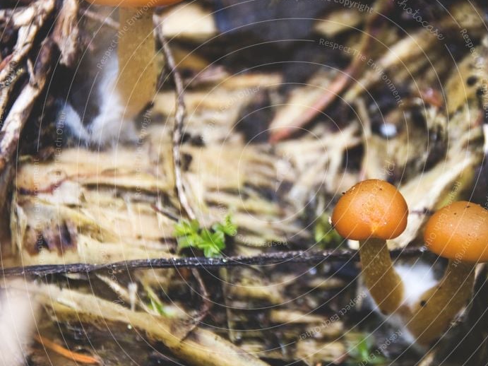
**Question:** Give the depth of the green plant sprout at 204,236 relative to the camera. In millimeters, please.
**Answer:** approximately 145 millimeters

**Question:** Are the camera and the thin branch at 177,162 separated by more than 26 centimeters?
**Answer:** no

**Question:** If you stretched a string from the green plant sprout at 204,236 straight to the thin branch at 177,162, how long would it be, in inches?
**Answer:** approximately 0.5 inches

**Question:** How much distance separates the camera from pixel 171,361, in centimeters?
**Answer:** approximately 13.8 centimeters

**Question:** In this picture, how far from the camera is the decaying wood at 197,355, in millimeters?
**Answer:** approximately 138 millimeters

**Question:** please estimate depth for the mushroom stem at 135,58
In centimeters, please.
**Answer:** approximately 14.1 centimeters

